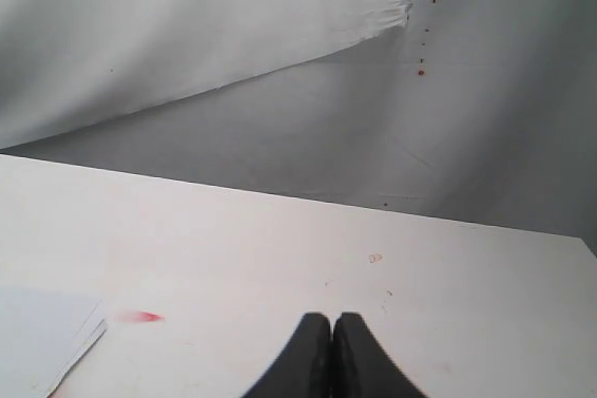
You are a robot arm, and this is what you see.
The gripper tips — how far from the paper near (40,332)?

Approximately 35.3 centimetres

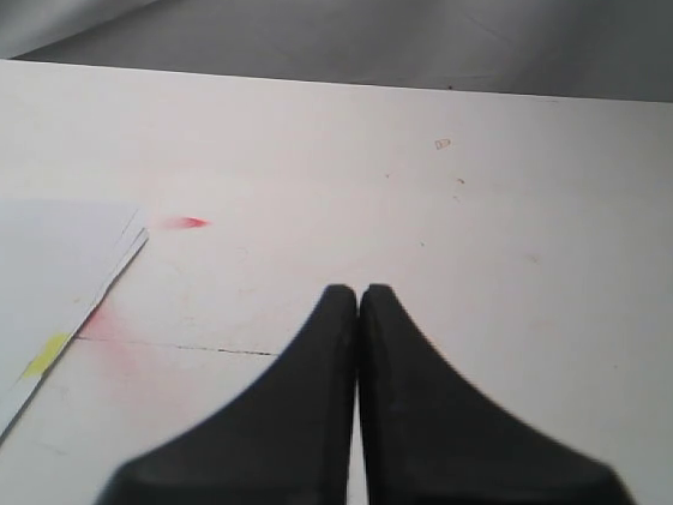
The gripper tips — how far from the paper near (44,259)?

Approximately 34.1 centimetres

